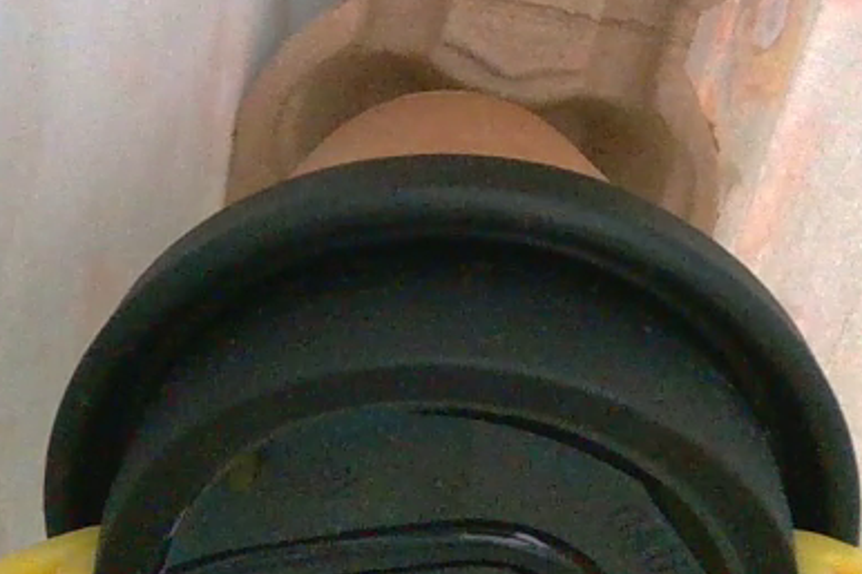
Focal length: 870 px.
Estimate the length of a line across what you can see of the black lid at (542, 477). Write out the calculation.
Real size ≈ 8.3 cm
Endpoints: (48, 477), (854, 477)
Size in pixels = 854 - 48 = 806 px
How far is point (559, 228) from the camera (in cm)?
7.6
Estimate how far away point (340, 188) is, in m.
0.078
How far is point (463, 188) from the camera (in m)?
0.077
